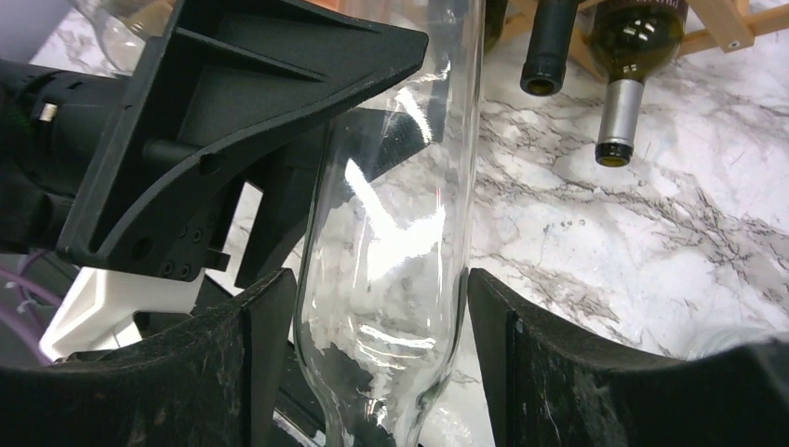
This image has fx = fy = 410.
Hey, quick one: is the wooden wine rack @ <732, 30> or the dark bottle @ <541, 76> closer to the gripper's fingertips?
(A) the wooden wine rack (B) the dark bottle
(B)
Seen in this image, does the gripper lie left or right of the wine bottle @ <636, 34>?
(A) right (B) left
(B)
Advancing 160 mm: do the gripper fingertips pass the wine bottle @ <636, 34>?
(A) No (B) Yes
(A)
